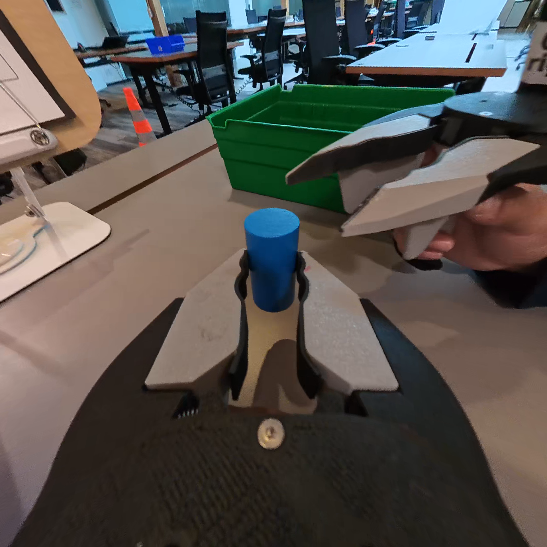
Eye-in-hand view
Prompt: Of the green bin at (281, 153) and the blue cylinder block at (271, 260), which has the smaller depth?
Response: The blue cylinder block, it seems.

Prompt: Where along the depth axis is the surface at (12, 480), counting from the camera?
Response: Roughly 144 millimetres from the viewpoint.

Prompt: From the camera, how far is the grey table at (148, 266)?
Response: Maybe 266 millimetres.

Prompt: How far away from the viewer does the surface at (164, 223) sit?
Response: Its depth is about 321 millimetres.

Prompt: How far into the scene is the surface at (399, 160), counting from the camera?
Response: I'd estimate 161 millimetres.

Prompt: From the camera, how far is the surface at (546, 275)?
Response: I'd estimate 171 millimetres.

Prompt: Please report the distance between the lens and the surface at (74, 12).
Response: Approximately 4285 millimetres.

